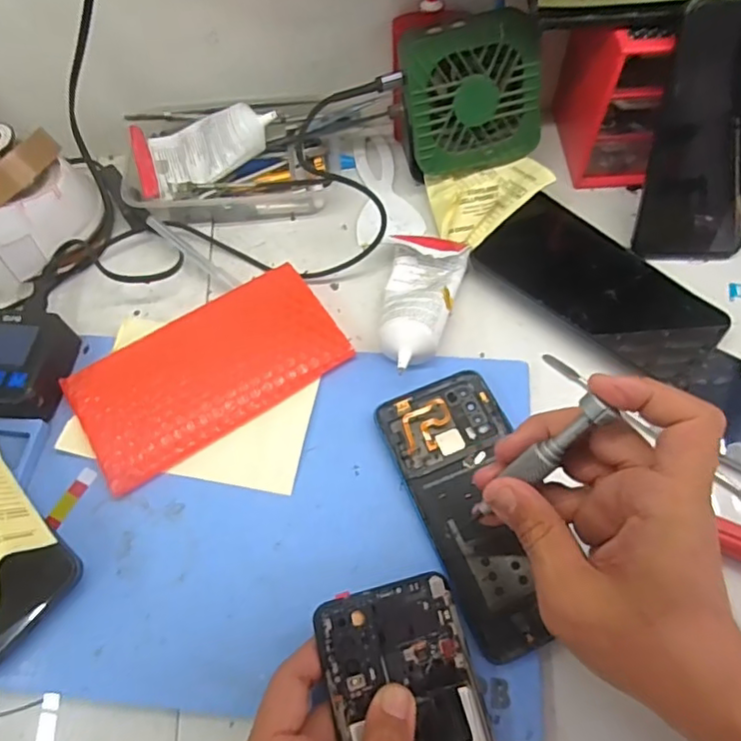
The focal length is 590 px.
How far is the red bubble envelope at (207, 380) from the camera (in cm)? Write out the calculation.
Edges: (88, 441), (327, 311)
Physical size ≈ 18.1 cm
Size in the image = sqrt((327 - 88)^2 + (441 - 311)^2) = 272 px
Depth = focal length * physical size / size in the image = 590 * 18.1 / 272 = 39.3 cm
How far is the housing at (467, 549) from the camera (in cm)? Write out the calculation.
Edges: (426, 386), (542, 646)
Physical size ≈ 16.8 cm
Size in the image = sqrt((542 - 426)^2 + (646 - 386)^2) = 285 px
Depth = focal length * physical size / size in the image = 590 * 16.8 / 285 = 34.8 cm
